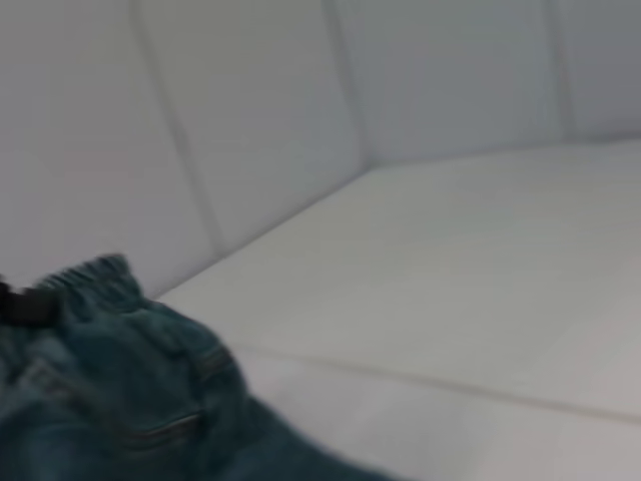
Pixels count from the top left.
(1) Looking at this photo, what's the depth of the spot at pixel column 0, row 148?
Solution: I'd estimate 0.627 metres.
